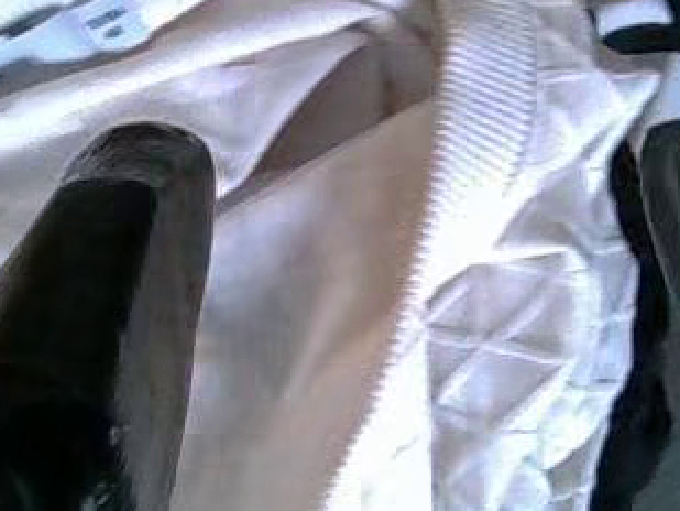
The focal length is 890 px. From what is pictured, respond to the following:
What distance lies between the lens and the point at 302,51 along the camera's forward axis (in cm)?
19.2

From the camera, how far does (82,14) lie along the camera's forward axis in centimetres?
19.2

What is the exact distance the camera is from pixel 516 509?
22.4 centimetres

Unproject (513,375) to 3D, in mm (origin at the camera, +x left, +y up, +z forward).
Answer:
(-41, -28, 217)

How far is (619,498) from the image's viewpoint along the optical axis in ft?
0.850

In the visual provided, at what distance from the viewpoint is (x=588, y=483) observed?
9.51 inches

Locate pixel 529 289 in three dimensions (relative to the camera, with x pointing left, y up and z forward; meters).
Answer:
(-0.044, -0.008, 0.214)

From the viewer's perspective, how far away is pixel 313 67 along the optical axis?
0.191 metres

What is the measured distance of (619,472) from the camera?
0.841 ft

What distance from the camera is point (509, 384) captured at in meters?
0.217

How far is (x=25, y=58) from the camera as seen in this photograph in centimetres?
19.0

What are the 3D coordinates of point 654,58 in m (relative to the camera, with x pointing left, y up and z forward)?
(-0.095, 0.060, 0.270)

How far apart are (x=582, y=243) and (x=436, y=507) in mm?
70
